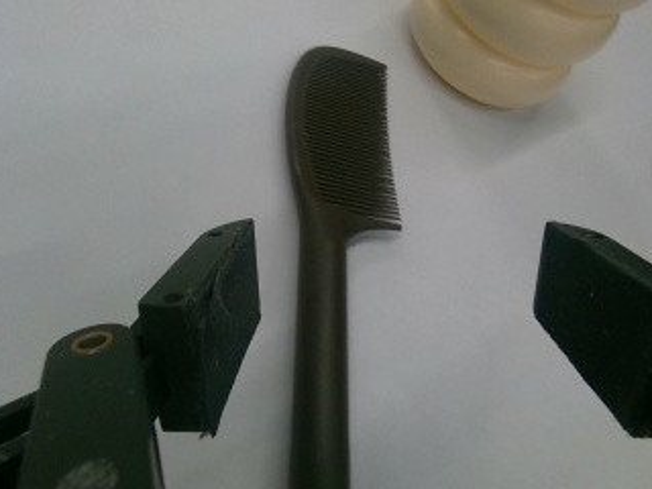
Operator: From where the camera is, is the spot at pixel (13, 60) the more distant one compared to the spot at pixel (447, 70)? Yes or no?
Robot: no
Operator: Give me the depth of the spot at pixel (327, 172). In cm, please.
Robot: 19.3 cm
Operator: How far into the scene is the spot at pixel (351, 384), counting from the camera? In cm, please.
Robot: 16.4 cm
Operator: how far away is the spot at pixel (255, 341) from the camera in this shot
In cm, please.
Robot: 16.2 cm
Operator: Camera distance of the spot at pixel (210, 35)? In cm, please.
Robot: 21.9 cm
